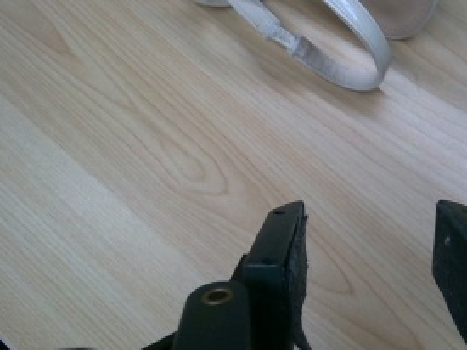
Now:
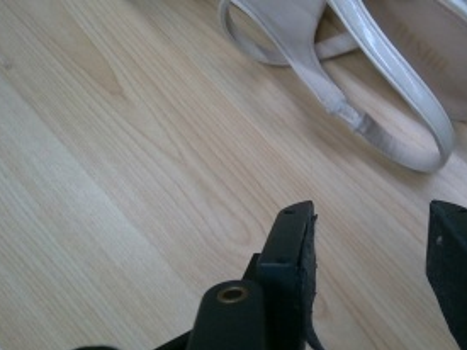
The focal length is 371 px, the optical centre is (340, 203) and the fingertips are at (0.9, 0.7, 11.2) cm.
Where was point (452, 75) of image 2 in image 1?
out of view
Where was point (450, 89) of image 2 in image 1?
[386, 7]
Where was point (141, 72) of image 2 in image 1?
[86, 28]
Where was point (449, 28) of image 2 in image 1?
out of view
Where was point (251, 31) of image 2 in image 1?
out of view
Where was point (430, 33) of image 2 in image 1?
out of view
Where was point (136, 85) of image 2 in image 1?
[82, 42]
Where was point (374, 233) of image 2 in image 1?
[325, 156]
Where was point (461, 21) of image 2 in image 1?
out of view
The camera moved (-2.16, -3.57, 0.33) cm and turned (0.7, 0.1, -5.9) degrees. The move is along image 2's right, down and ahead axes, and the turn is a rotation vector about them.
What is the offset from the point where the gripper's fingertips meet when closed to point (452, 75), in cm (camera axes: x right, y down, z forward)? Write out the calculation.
In image 1: out of view, so can't triangulate
Depth by eye ≈ 16.3 cm
Right of the camera = (x − centre x) × depth / focal length = (452 − 340) × 16.3 / 371 = 4.9 cm
Down from the camera = (y − centre y) × depth / focal length = (75 − 203) × 16.3 / 371 = -5.6 cm
From the fingertips = (right, down, depth) − fingertips = (4.9, -5.6, 16.3) − (0.9, 0.7, 11.2) = (4.0, -6.3, 5.1) cm
Would closing now pinch that exact spot? no
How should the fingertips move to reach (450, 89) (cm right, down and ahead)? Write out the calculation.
In image 1: (386, 7)
Lens distortion: small
With the camera's turn undone = (386, 7) rotated by (-0.7, -0.1, 5.9) degrees = (405, 18)
Parallax in y = 18 − 89 = -71 px
Pixels from centre = 18 − 203 = -185 px
Depth = (focal length × move down − pixels from centre × move ahead) / parallax = (371 × (-3.57) − (-185) × 0.33) / (-71) = (-1324.47 − (-61.05)) / (-71) = -1263.42 / (-71) = 17.8 cm
Right of the camera = (x − centre x) × depth / focal length = (450 − 340) × 17.8 / 371 = 5.3 cm
Down from the camera = (y − centre y) × depth / focal length = (89 − 203) × 17.8 / 371 = -5.5 cm
From the fingertips = (right, down, depth) − fingertips = (5.3, -5.5, 17.8) − (0.9, 0.7, 11.2) = (4.4, -6.2, 6.6) cm
Would closing now pinch that exact spot? no
